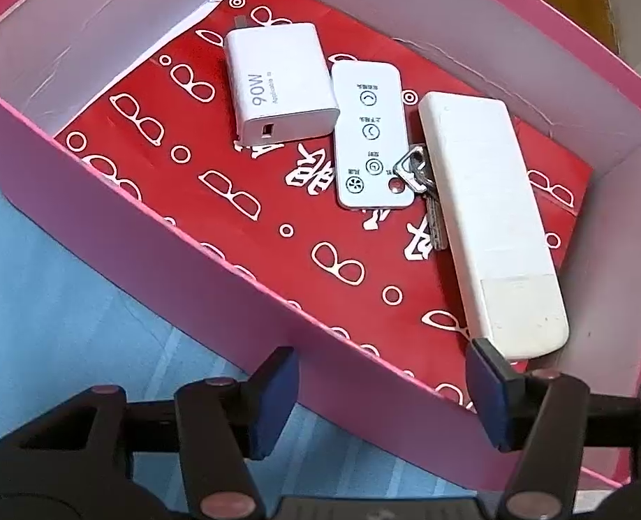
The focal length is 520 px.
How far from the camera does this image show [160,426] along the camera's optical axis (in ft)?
0.301

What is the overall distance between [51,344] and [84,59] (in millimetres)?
134

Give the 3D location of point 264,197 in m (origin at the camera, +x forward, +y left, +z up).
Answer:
(0.241, 0.026, 0.029)

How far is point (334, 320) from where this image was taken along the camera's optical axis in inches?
9.10

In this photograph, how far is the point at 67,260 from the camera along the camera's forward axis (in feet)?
0.753

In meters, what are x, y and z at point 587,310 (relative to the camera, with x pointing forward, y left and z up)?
(0.237, -0.132, -0.026)

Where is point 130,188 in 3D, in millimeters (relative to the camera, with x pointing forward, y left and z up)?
(220, 84, 31)

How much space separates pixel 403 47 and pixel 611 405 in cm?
24.6

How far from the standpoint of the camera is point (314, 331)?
144 millimetres

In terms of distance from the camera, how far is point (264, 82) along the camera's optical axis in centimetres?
23.7

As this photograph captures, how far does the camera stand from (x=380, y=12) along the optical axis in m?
0.273

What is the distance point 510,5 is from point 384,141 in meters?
0.098

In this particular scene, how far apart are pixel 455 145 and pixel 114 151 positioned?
166 millimetres

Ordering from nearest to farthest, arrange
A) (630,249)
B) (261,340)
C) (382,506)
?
(382,506) < (261,340) < (630,249)

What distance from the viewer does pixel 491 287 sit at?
9.17 inches

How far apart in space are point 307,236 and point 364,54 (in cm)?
11.3

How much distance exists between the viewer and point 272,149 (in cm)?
25.1

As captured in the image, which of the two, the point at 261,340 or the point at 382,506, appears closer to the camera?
the point at 382,506

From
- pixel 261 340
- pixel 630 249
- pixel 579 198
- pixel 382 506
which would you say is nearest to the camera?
pixel 382 506

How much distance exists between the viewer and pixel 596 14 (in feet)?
4.187

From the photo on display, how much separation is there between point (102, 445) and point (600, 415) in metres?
0.089

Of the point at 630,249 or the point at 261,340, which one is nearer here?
the point at 261,340
